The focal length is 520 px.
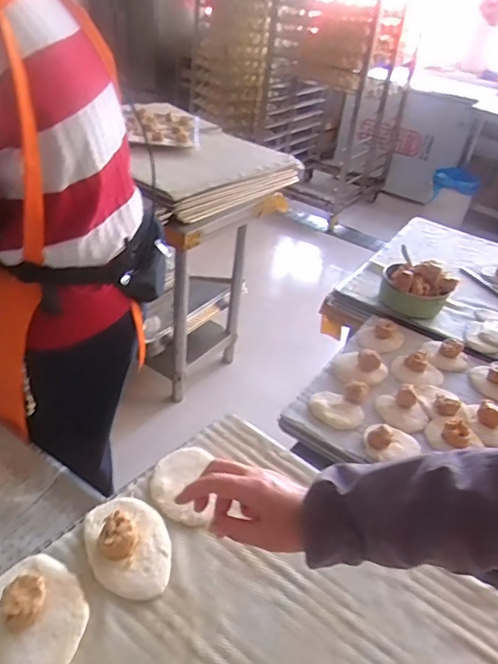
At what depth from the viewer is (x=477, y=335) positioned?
1.065 meters

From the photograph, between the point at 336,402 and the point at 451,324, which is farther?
the point at 451,324

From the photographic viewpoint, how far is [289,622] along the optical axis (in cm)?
50.0

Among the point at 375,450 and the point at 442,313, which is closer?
the point at 375,450

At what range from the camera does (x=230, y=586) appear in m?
0.524

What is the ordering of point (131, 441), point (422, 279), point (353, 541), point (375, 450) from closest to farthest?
point (353, 541)
point (375, 450)
point (422, 279)
point (131, 441)

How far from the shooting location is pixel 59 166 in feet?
2.350

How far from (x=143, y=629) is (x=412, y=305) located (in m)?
0.807

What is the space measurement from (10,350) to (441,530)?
2.382ft

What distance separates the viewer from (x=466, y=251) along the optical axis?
1.385m

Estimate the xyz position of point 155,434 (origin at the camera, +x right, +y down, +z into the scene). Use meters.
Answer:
(-0.345, 0.381, 1.917)

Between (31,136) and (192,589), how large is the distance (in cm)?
57.9

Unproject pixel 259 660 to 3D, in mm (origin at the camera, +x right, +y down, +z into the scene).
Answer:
(9, 299, 470)

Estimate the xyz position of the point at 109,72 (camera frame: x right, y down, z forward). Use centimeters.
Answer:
(-22.3, -41.3, 82.4)

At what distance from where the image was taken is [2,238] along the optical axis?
0.757 metres

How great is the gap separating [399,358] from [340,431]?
24.2 cm

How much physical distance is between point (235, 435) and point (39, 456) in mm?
423

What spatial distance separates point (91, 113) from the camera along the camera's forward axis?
0.743 metres

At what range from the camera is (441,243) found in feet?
4.698

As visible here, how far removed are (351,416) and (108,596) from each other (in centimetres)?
47.5

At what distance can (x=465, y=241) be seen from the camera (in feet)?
4.758

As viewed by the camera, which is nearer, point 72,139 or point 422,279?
point 72,139

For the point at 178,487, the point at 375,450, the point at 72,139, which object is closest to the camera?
the point at 178,487
